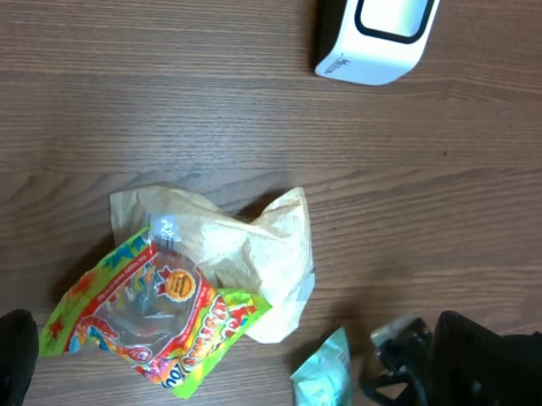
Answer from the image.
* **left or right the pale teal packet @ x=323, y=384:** Right
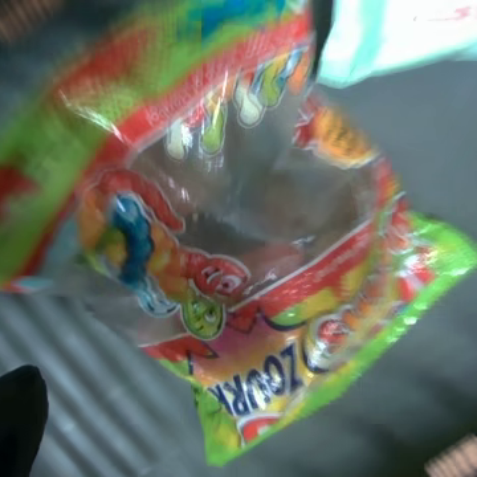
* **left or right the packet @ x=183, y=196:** Left
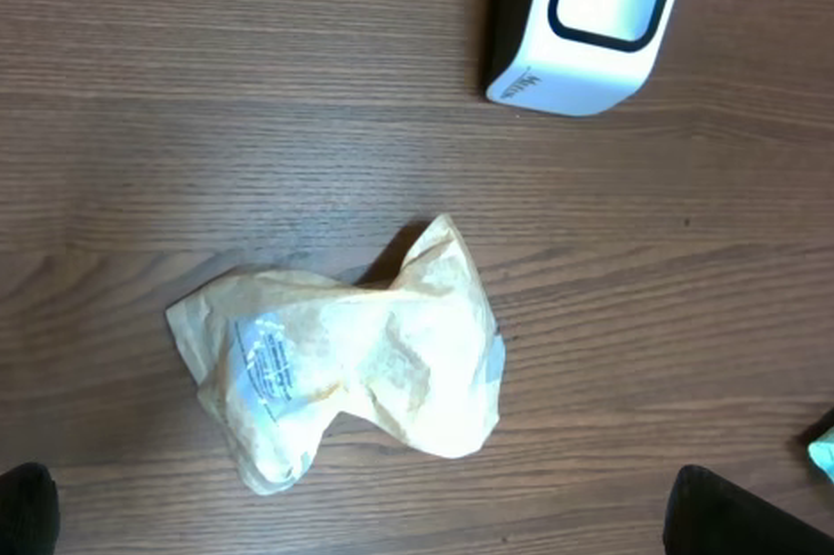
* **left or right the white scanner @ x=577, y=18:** Right
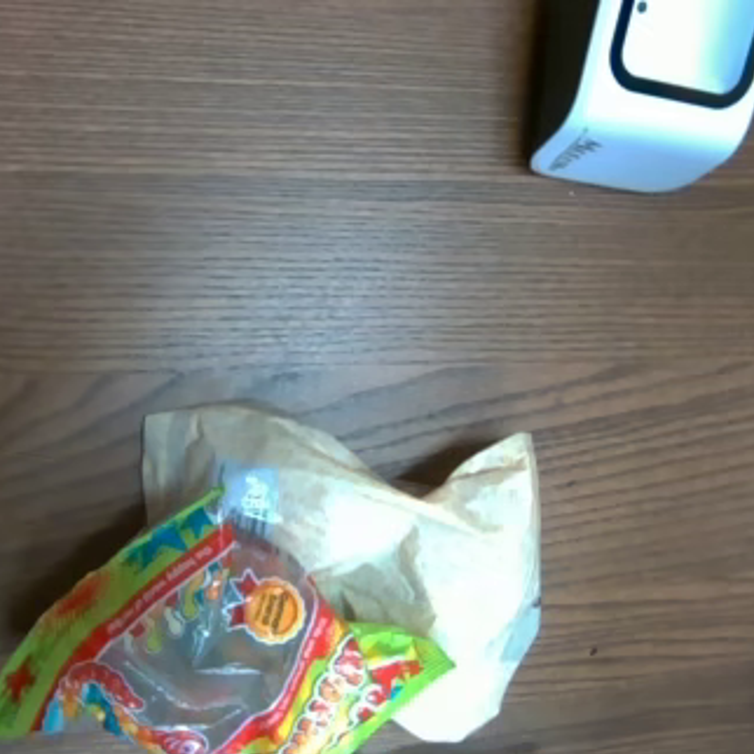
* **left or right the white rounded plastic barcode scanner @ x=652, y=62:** Right
